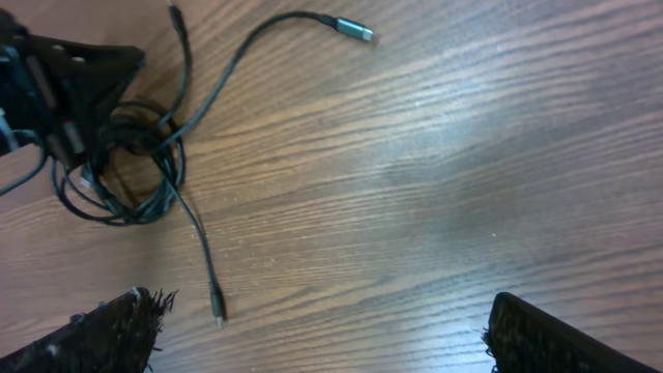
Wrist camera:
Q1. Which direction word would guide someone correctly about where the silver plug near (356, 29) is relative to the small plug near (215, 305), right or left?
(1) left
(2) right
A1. (2) right

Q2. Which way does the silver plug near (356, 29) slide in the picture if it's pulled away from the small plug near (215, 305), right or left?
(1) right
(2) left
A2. (1) right

